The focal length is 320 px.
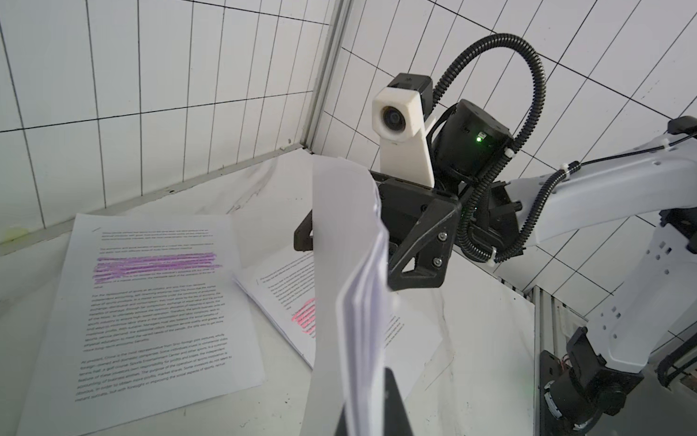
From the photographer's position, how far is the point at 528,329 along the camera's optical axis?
0.64 metres

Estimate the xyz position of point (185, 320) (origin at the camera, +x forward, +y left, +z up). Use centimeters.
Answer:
(43.0, 20.9, -12.3)

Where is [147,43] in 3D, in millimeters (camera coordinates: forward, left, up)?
(456, 282, 232)

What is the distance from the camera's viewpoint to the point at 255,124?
732mm

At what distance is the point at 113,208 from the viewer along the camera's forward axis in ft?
1.72

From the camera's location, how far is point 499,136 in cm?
28.1

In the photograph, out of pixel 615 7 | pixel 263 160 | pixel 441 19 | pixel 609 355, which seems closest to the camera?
pixel 609 355

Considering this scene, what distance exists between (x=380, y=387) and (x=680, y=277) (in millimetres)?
440

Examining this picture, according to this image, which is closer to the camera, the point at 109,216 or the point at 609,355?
the point at 609,355

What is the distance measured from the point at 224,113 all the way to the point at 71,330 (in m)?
0.41

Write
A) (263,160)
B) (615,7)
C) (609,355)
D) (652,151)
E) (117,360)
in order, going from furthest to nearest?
(263,160)
(615,7)
(609,355)
(117,360)
(652,151)

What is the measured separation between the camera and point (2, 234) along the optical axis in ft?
1.47

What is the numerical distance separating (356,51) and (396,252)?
674 millimetres

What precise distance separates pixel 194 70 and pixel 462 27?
1.681 feet

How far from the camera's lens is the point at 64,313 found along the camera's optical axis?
392 mm

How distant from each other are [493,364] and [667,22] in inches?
23.41

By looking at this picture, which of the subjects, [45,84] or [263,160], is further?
[263,160]

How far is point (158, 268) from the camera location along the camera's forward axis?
472 mm

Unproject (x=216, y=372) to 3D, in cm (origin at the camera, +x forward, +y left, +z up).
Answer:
(39.5, 15.5, -17.2)

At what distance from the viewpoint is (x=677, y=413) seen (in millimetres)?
593

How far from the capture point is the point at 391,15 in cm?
67.9

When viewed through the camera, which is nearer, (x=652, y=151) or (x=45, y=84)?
(x=652, y=151)

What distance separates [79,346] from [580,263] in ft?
2.81
